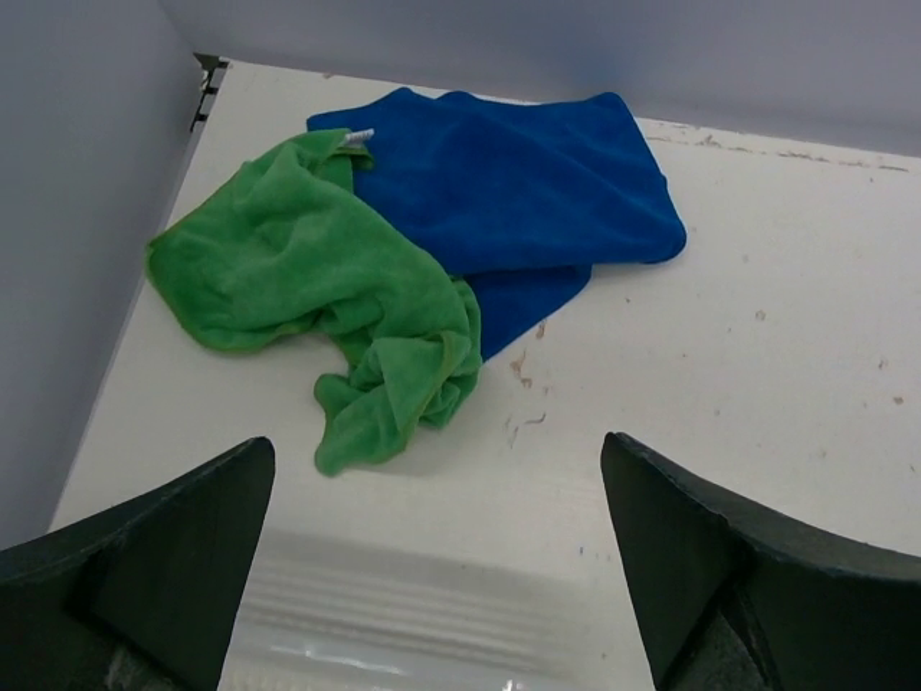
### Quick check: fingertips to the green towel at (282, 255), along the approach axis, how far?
Around 203 millimetres forward.

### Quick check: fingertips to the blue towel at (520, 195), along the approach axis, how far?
Around 277 millimetres forward.

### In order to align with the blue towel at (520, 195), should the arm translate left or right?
Right, I think.

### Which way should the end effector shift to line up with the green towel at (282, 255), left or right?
The green towel at (282, 255)? left.

